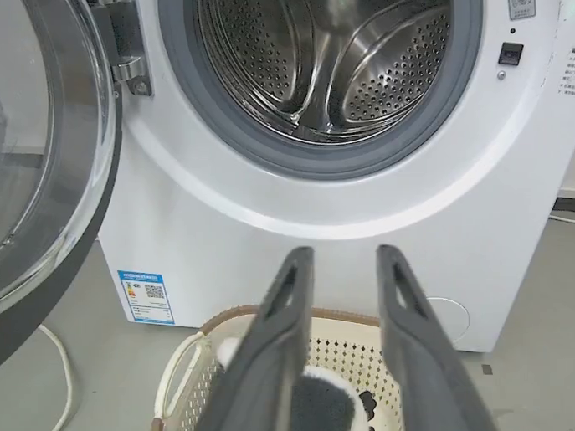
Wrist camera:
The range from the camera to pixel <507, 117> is 0.43 m.
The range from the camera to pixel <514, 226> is 0.48 m.
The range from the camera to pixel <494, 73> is 0.42 m.
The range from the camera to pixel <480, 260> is 0.52 m.
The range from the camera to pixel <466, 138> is 0.46 m.
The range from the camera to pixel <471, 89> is 0.43 m.
